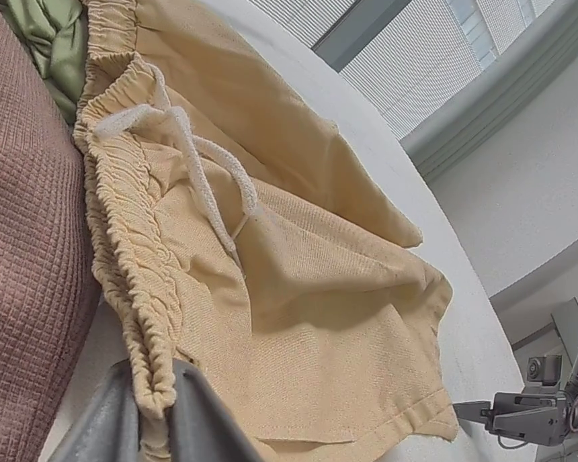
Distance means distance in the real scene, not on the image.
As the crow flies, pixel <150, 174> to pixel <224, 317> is 6 cm.
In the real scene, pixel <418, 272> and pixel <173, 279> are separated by 25 cm, point to point.
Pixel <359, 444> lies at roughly 19 cm from the camera.
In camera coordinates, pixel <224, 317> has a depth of 13 cm.
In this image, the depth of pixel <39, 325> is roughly 8 cm.
